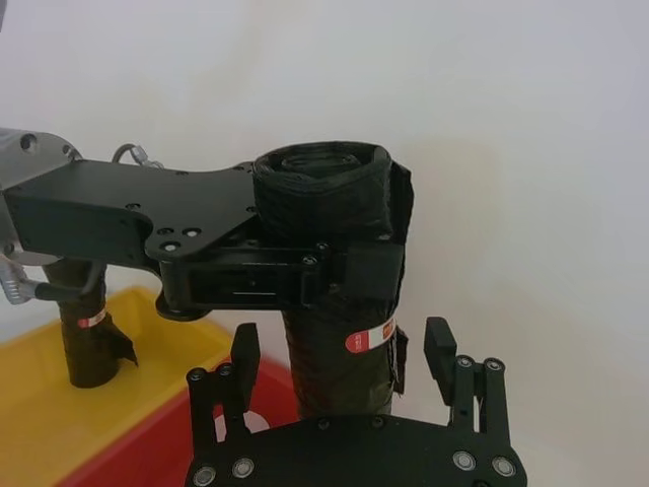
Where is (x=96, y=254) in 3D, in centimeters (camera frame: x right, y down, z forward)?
(-8.5, 0.4, 14.7)

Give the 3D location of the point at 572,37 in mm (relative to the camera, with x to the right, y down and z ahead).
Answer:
(116, -98, 186)

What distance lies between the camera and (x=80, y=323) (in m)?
0.383

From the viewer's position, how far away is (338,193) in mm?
118

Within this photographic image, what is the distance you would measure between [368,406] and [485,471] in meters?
0.079

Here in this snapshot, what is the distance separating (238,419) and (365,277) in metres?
0.061

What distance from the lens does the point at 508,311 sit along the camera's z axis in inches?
9.68

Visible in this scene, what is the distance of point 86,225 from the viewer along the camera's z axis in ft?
0.465

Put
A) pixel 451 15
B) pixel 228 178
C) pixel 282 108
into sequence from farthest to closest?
pixel 282 108 → pixel 451 15 → pixel 228 178

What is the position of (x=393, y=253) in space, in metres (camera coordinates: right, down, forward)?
(0.022, 0.003, 0.128)

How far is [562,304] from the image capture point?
226 millimetres

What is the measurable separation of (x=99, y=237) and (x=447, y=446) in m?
0.132

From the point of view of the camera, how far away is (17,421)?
0.378m

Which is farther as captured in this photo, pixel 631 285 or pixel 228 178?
pixel 631 285

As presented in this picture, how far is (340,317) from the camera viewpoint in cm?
14.2

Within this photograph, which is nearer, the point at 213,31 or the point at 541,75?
the point at 541,75

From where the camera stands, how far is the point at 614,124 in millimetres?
187

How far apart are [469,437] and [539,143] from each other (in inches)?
6.48

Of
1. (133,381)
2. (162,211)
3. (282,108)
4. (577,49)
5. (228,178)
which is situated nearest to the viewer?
(162,211)

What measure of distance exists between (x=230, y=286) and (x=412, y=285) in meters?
0.183

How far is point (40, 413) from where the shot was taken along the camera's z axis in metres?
0.387

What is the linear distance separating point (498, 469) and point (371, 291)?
60 mm

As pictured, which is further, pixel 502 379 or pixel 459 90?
pixel 459 90
